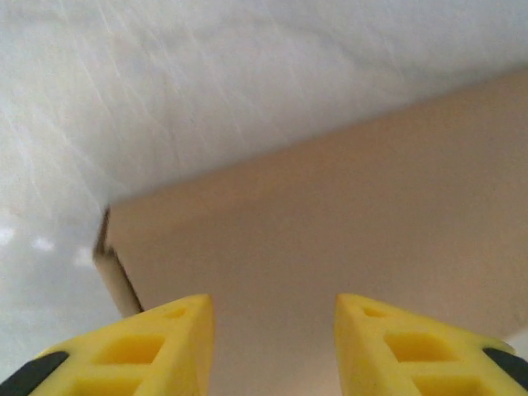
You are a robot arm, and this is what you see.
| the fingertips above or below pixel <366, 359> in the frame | above |
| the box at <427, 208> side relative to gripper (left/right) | right |
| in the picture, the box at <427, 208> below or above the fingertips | above |
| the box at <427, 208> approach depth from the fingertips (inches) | 3.2 |
